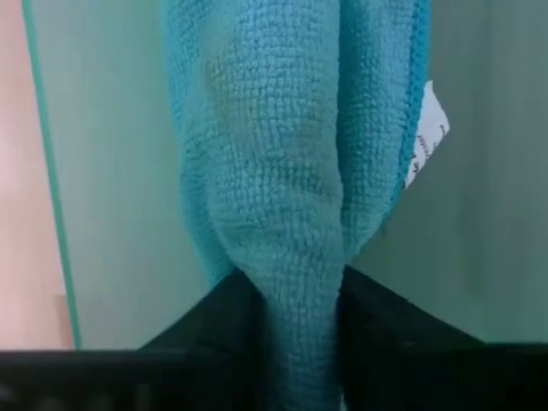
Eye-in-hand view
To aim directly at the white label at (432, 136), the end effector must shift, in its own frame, up.
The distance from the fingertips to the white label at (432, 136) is 59 millimeters.
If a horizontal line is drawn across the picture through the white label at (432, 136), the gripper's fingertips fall below it.
